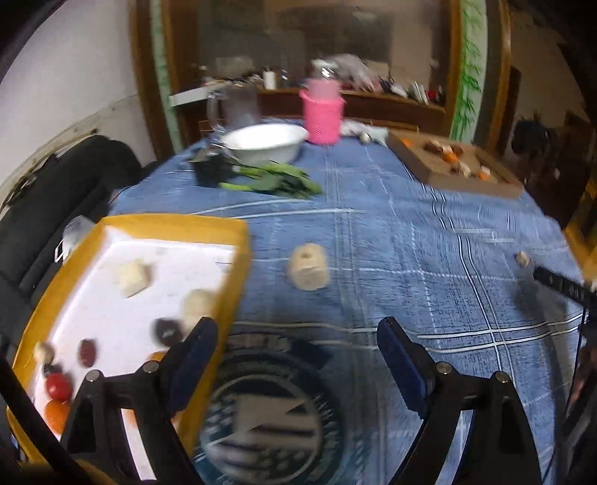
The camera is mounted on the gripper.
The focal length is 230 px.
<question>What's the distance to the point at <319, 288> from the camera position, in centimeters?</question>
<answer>20.1 cm</answer>
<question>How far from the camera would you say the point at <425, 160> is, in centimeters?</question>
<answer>40.0 cm</answer>
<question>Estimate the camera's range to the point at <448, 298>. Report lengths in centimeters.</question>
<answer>18.7 cm</answer>
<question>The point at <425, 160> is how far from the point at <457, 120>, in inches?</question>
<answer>28.3 in</answer>
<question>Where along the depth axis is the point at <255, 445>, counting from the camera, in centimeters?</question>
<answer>11.4 cm</answer>
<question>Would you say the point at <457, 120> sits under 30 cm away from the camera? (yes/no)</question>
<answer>no</answer>
